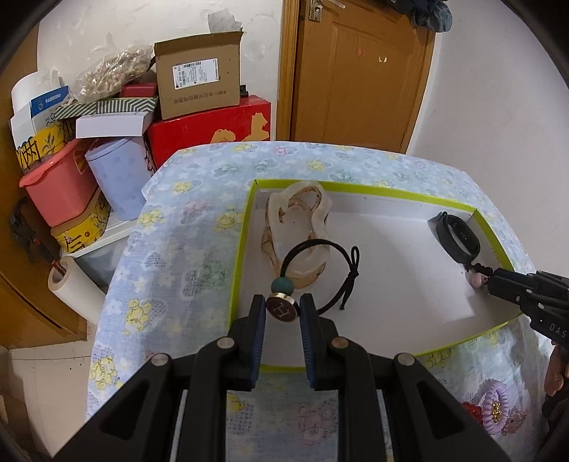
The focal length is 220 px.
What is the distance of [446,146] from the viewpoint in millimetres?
948

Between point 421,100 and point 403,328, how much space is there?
141.6 centimetres

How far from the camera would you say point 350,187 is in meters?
0.194

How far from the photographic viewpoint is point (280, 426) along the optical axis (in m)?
0.093

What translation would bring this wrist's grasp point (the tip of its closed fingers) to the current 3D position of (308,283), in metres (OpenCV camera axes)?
(0.019, -0.007, 0.021)

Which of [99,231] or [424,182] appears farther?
[99,231]

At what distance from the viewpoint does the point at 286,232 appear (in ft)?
0.494

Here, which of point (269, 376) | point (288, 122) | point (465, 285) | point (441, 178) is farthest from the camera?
point (288, 122)

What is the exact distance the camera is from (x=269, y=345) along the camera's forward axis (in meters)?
0.126

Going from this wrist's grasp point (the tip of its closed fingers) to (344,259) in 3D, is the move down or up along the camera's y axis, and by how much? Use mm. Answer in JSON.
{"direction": "up", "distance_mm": 22}

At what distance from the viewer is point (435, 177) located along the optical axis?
0.301m

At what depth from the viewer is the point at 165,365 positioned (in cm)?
6.1

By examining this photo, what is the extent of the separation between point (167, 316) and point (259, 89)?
84.2 cm

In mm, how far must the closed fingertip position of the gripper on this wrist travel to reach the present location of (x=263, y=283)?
29

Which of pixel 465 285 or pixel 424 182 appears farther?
pixel 424 182

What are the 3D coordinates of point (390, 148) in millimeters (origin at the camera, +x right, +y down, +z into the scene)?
(664, -585, 1126)

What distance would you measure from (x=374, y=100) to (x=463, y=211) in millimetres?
950

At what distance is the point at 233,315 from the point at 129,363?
89 millimetres

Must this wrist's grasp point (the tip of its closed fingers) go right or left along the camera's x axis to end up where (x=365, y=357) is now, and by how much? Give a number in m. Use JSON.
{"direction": "right", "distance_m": 0.031}

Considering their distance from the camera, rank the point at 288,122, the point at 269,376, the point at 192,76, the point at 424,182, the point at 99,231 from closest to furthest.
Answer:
the point at 269,376, the point at 424,182, the point at 192,76, the point at 99,231, the point at 288,122

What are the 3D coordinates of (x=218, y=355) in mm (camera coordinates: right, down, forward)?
(-22, 40, 68)

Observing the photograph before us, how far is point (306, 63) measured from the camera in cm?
61.8

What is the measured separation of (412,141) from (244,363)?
1562 mm

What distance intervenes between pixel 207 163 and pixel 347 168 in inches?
7.44

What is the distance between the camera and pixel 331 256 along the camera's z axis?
0.576ft

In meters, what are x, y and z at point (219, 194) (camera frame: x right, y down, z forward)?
(-0.067, -0.053, 0.225)
